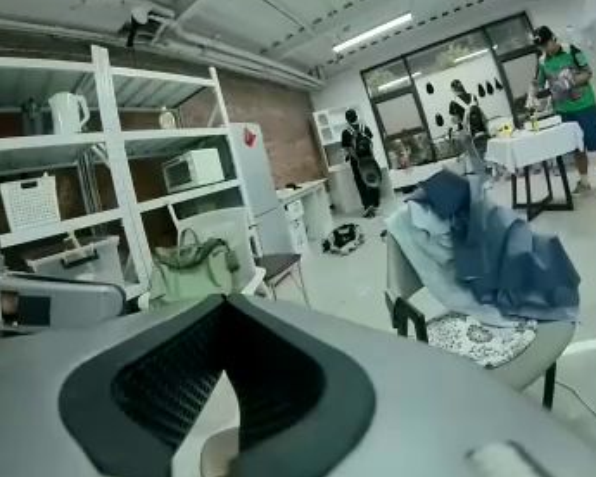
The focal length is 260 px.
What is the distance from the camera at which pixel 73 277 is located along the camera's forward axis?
926mm

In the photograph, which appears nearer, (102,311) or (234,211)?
(102,311)

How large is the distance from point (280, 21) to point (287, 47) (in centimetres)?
56.1

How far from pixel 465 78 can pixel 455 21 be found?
0.981 metres

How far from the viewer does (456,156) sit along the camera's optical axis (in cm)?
423.0

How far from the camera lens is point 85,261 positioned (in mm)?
912

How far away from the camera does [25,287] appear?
0.112 m

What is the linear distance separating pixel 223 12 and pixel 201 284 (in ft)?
9.002

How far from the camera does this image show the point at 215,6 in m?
1.876

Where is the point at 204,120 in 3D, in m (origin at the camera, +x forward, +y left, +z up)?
(2.456, 0.970, 1.246)

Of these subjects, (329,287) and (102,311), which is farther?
(329,287)

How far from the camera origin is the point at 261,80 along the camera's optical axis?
3430 millimetres

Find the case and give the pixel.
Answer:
(213,474)

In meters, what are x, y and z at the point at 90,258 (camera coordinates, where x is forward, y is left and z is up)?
(0.929, 0.876, -0.135)

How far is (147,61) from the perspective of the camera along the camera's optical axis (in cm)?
180.9

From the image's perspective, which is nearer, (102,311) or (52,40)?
(102,311)

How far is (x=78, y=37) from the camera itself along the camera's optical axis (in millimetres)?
1152

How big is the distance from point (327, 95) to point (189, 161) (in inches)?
160.56
